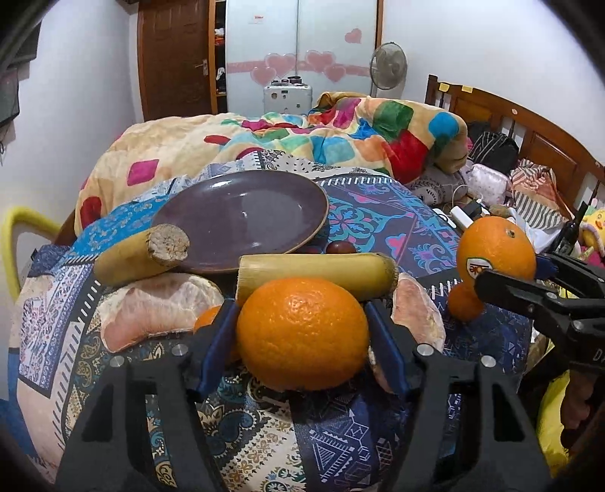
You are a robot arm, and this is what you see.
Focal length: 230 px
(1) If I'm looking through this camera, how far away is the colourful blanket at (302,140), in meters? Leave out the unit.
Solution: 0.572
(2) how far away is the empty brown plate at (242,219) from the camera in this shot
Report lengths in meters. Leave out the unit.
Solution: 0.246
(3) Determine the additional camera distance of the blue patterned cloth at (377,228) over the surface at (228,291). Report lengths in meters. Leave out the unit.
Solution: 0.077
